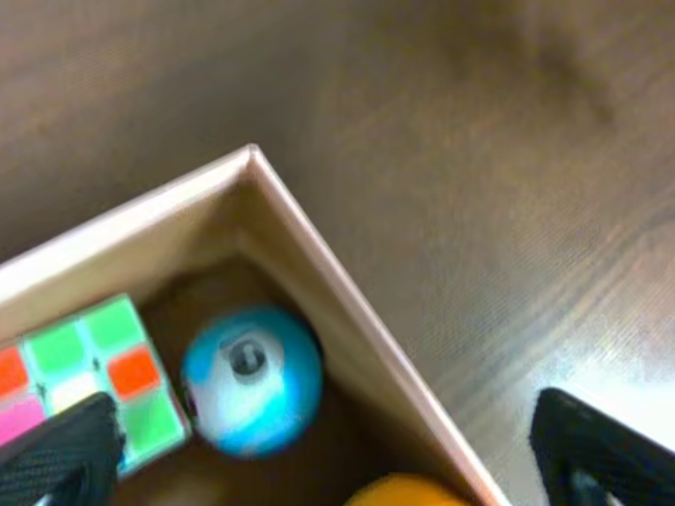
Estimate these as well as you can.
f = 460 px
Question: How far do I shift left or right to line up with the blue ball? A rough figure will do.
Answer: left by 3 cm

Question: How far does the colourful puzzle cube at (90, 356) sit to either side of the jaws? A rough figure will do.
Answer: left by 8 cm

Question: By how much should the gripper move forward to bring its tips level with the colourful puzzle cube at (90, 356)? A rough figure will do.
Answer: 6 cm

